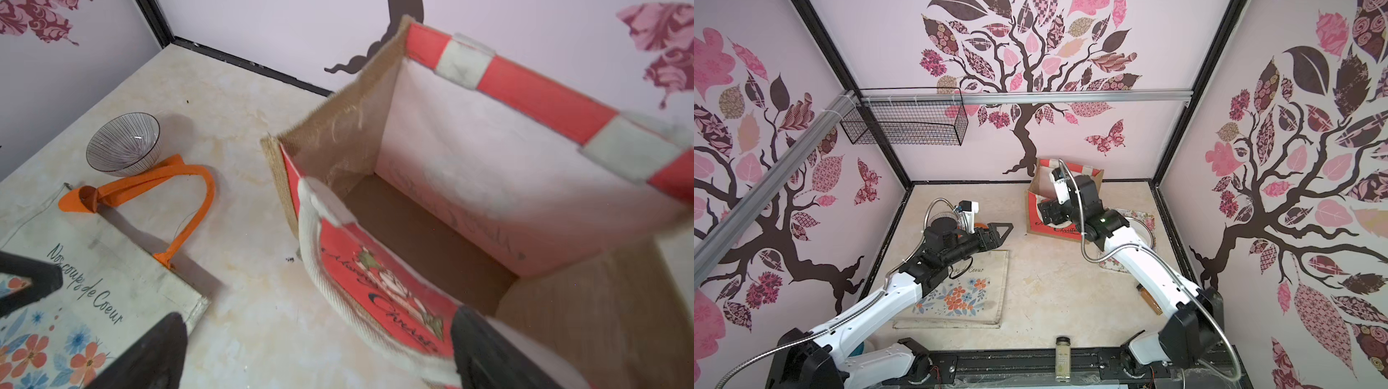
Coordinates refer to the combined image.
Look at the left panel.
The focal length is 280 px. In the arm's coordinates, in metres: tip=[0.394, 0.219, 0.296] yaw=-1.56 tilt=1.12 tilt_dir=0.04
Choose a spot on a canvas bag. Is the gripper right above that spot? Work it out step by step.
Canvas bag: at (111, 273)
Spot straight below the gripper: (335, 377)
Gap right in the image ≈ -0.299 m
Gap up in the image ≈ 0.105 m
Image right, in the arm's axes = (cos(yaw), sin(yaw)) = (cos(-1.56), sin(-1.56)) = (0.011, -1.000)
Image up, in the arm's axes = (-sin(yaw), cos(yaw)) = (1.000, 0.011)
Move = gap right · image right + gap up · image up = -0.299 · (0.011, -1.000) + 0.105 · (1.000, 0.011) = (0.102, 0.300) m
New position = tip + move = (0.394, 0.219) + (0.102, 0.300) = (0.496, 0.519) m
Distance to move = √(0.102² + 0.300²) = 0.317 m
Lined up (within 0.02 m)? 0.317 ≥ 0.02, so no
